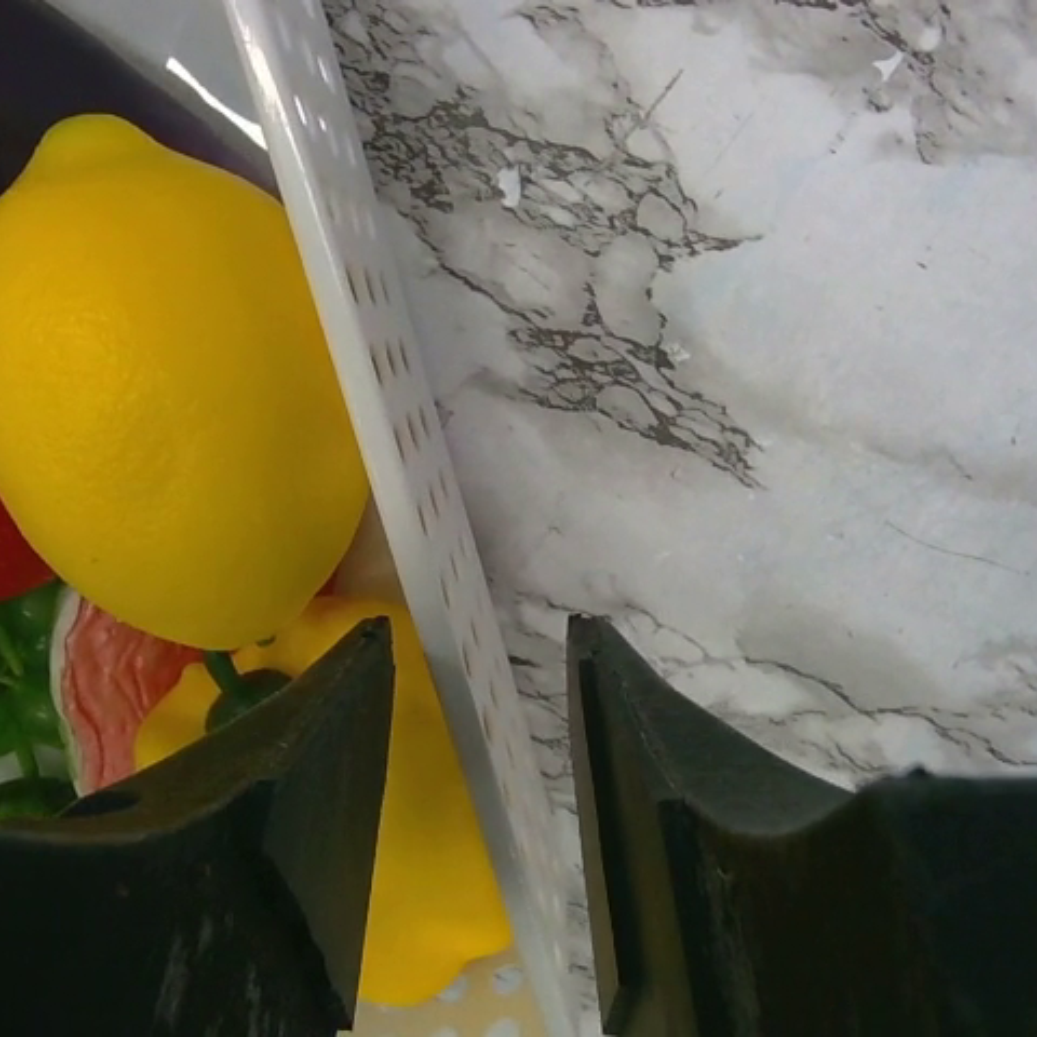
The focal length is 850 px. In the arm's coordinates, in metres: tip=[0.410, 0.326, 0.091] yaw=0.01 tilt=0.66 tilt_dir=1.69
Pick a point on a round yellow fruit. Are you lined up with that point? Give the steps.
Round yellow fruit: pixel (147, 379)
Going straight down, the gripper lands at: (483, 635)
Offset right in the image ≈ -0.043 m
Offset up in the image ≈ 0.046 m
Image right, in the arm's axes = (cos(yaw), sin(yaw)) = (cos(0.01), sin(0.01)) = (1.000, 0.010)
Image up, in the arm's axes = (-sin(yaw), cos(yaw)) = (-0.010, 1.000)
Move = offset right × image right + offset up × image up = -0.043 × (1.000, 0.010) + 0.046 × (-0.010, 1.000) = (-0.043, 0.046) m
Goal = tip + move = (0.410, 0.326) + (-0.043, 0.046) = (0.367, 0.372) m
Distance to move = √((-0.043)² + 0.046²) = 0.063 m
Lined up (within 0.02 m)? 0.063 ≥ 0.02, so no
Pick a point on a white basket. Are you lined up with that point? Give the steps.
White basket: pixel (281, 33)
Going straight down, the gripper lands at: (483, 635)
Offset right in the image ≈ -0.027 m
Offset up in the image ≈ 0.095 m
Image right, in the arm's axes = (cos(yaw), sin(yaw)) = (cos(0.01), sin(0.01)) = (1.000, 0.010)
Image up, in the arm's axes = (-sin(yaw), cos(yaw)) = (-0.010, 1.000)
Move = offset right × image right + offset up × image up = -0.027 × (1.000, 0.010) + 0.095 × (-0.010, 1.000) = (-0.028, 0.095) m
Goal = tip + move = (0.410, 0.326) + (-0.028, 0.095) = (0.382, 0.421) m
Distance to move = √((-0.028)² + 0.095²) = 0.099 m
Lined up (within 0.02 m)? 0.099 ≥ 0.02, so no
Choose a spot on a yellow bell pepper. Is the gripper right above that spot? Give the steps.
Yellow bell pepper: pixel (435, 919)
Going straight down, the gripper lands at: (483, 635)
Offset right in the image ≈ -0.014 m
Offset up in the image ≈ -0.067 m
Image right, in the arm's axes = (cos(yaw), sin(yaw)) = (cos(0.01), sin(0.01)) = (1.000, 0.010)
Image up, in the arm's axes = (-sin(yaw), cos(yaw)) = (-0.010, 1.000)
Move = offset right × image right + offset up × image up = -0.014 × (1.000, 0.010) + (-0.067) × (-0.010, 1.000) = (-0.013, -0.067) m
Goal = tip + move = (0.410, 0.326) + (-0.013, -0.067) = (0.397, 0.259) m
Distance to move = √((-0.013)² + (-0.067)²) = 0.068 m
Lined up (within 0.02 m)? 0.068 ≥ 0.02, so no
